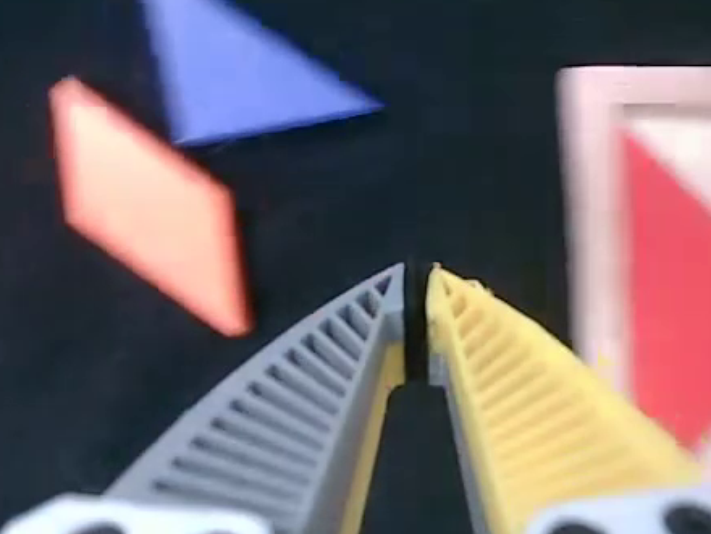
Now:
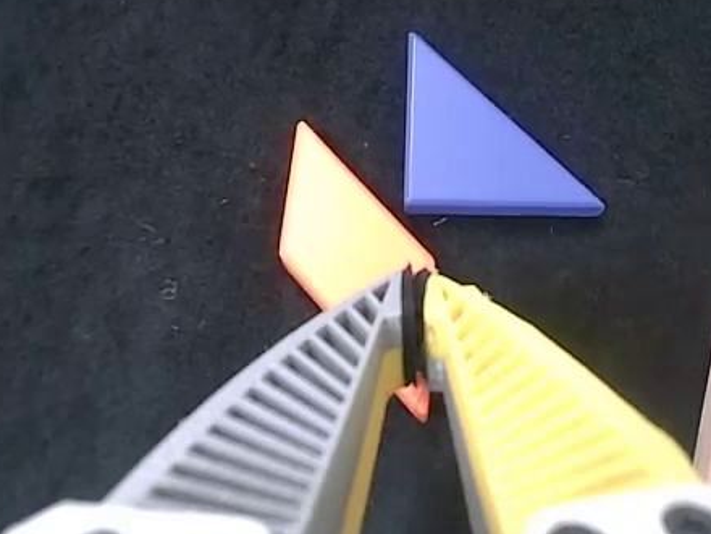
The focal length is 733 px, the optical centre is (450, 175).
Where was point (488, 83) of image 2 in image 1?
[254, 0]
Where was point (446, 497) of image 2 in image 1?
hidden
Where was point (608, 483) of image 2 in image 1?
on the gripper
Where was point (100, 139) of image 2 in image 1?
out of view
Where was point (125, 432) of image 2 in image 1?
out of view
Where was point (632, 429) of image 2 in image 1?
on the gripper
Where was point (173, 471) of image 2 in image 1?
on the gripper
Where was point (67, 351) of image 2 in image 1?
out of view
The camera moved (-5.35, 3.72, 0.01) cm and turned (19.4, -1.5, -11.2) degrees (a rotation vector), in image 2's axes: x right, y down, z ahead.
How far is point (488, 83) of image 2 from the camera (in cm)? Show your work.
Match in image 1: (254, 0)
Lens distortion: small
Without the rotation = (254, 0) rotated by (-19.4, 1.5, 11.2) degrees = (292, 219)
Shift in x = 292 - 488 = -196 px
Pixels from centre = 292 - 450 = -158 px
Depth = (focal length * move right - pixels from centre * move ahead) / shift = (733 * (-5.35) - (-158) * 0.01) / (-196) = (-3921.55 - (-1.58)) / (-196) = -3919.97 / (-196) = 20.0 cm
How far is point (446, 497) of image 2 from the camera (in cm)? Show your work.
Match in image 1: hidden, so can't triangulate
Depth ~ 16.0 cm
